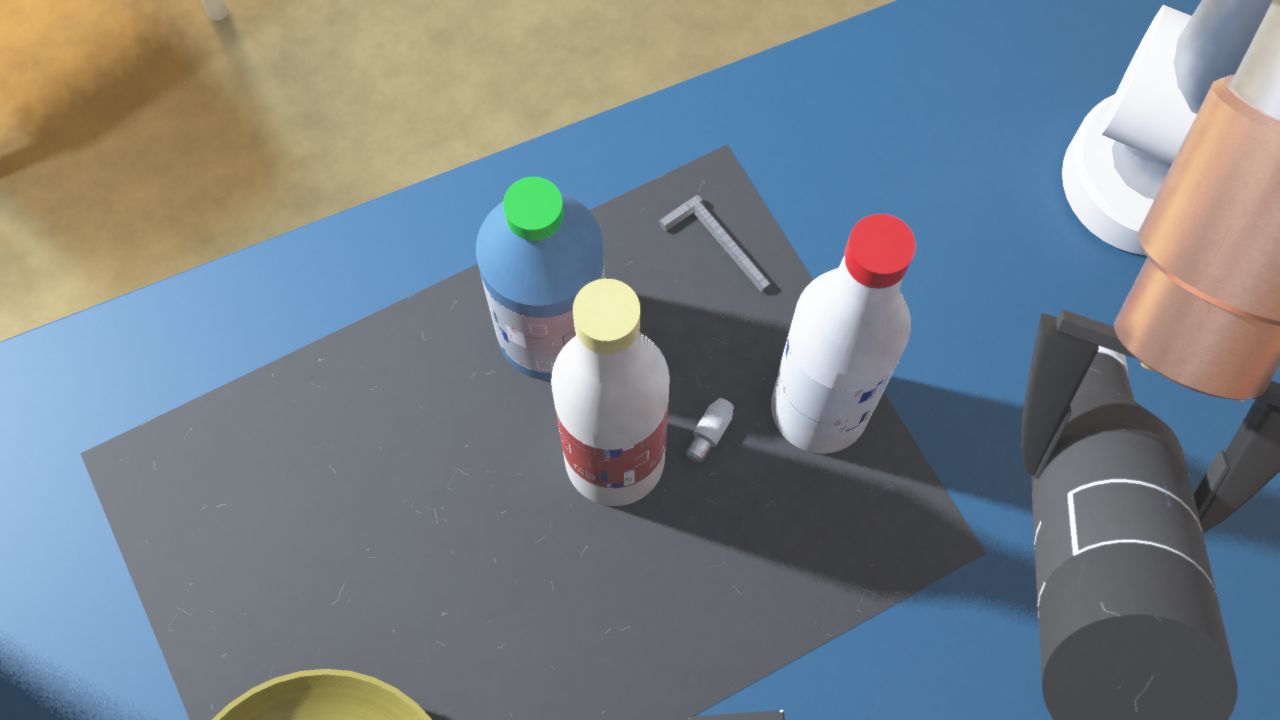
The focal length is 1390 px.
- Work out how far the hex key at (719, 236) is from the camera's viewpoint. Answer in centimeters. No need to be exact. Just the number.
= 88
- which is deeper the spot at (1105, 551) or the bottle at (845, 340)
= bottle at (845, 340)
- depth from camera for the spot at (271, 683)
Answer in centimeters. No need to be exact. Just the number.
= 75
